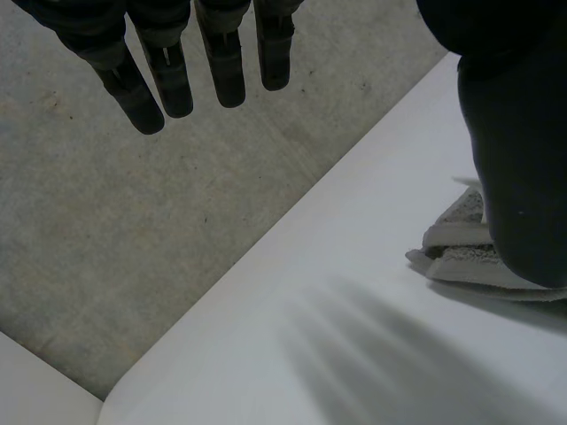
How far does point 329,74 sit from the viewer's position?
68.8 centimetres

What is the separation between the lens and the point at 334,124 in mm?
704

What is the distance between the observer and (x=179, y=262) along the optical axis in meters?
0.639

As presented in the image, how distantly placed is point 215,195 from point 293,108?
0.740ft

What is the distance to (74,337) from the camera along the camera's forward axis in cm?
59.9

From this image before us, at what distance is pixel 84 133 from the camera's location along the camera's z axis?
560mm

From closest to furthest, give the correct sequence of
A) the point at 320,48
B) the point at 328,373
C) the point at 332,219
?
the point at 328,373
the point at 332,219
the point at 320,48

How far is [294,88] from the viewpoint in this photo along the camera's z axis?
0.670m

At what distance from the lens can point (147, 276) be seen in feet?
2.047

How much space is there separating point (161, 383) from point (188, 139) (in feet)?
1.288

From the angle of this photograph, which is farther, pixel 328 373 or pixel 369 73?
pixel 369 73

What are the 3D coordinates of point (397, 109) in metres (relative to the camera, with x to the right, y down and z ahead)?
(0.230, -0.217, 0.707)

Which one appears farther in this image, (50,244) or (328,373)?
(50,244)

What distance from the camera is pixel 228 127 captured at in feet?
2.084

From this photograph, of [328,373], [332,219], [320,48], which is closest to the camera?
[328,373]

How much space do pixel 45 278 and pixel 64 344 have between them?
12.2 centimetres

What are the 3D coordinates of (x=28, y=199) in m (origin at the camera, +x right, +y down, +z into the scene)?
(-0.407, -0.025, 0.549)

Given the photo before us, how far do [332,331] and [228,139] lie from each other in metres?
0.433

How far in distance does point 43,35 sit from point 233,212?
405 millimetres

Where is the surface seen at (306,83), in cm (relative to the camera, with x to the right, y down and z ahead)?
(4.4, -25.7, 67.6)

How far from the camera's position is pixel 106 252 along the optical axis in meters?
0.597

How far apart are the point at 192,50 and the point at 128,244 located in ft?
1.171

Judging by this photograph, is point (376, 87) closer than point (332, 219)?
No
